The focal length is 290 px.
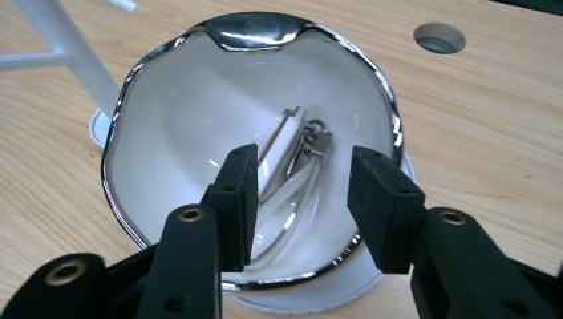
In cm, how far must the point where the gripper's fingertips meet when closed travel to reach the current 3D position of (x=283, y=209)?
5.4

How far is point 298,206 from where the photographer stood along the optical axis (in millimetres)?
161

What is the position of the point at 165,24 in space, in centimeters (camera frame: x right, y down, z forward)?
(-13.0, -15.1, 32.2)

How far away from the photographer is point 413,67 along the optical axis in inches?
10.59

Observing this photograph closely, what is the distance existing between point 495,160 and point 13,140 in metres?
0.394

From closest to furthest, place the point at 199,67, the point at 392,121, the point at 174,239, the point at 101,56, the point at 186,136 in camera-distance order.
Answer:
the point at 174,239 → the point at 392,121 → the point at 199,67 → the point at 186,136 → the point at 101,56

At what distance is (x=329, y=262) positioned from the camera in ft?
0.373

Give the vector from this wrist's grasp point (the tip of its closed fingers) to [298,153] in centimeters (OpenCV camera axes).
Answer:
(0.1, -1.0, 5.6)

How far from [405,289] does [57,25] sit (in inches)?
9.86

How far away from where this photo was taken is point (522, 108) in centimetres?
23.9

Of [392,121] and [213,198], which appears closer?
[213,198]

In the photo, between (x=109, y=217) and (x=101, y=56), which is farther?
(x=101, y=56)

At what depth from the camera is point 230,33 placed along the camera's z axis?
4.74 inches

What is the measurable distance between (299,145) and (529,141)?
0.190 m

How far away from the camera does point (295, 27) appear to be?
120mm

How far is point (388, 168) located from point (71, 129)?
0.893 ft

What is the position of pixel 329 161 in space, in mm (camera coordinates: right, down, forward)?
(28, 1, 168)

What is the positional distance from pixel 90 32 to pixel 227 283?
344mm

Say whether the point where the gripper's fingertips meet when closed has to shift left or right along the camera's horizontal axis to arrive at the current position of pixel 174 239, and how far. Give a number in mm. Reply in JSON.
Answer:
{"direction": "left", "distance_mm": 32}

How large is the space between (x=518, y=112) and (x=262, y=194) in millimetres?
231

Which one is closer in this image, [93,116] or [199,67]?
[199,67]

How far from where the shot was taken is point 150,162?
0.159 metres

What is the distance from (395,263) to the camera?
79 mm

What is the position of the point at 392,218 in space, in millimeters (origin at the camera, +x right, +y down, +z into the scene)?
(29, 15, 75)

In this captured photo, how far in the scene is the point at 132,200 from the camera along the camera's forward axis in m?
0.130

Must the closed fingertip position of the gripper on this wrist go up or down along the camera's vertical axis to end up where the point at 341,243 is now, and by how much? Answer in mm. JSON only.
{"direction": "down", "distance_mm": 26}

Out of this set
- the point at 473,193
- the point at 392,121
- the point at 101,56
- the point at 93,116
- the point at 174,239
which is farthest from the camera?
the point at 101,56
